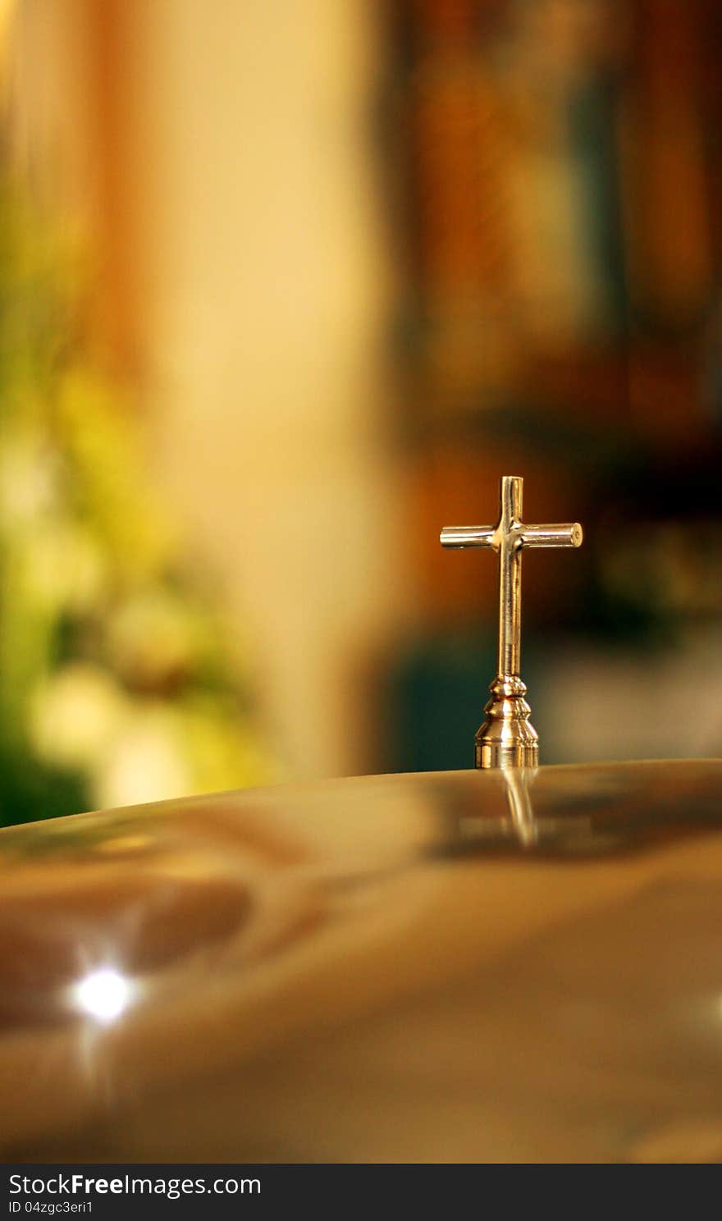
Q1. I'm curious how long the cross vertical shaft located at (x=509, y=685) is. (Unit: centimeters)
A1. 7.5 centimetres.

